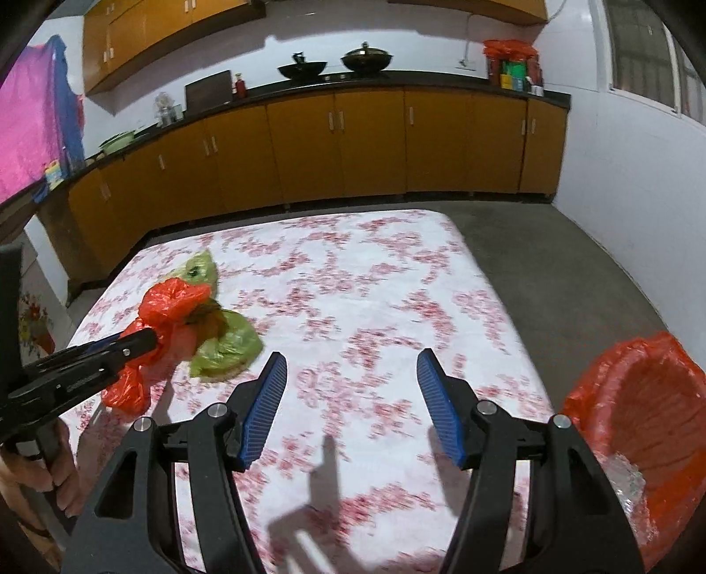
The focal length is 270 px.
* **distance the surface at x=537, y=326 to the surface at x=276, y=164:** 153.4 cm
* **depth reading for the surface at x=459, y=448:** 6.1 cm
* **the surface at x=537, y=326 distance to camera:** 80.6 cm
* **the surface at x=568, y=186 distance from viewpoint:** 133.7 cm
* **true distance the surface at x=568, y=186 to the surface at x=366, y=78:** 148.9 cm
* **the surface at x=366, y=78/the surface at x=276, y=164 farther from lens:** the surface at x=276, y=164
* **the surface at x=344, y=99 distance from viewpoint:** 120.2 cm
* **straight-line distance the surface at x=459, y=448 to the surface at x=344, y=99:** 155.0 cm
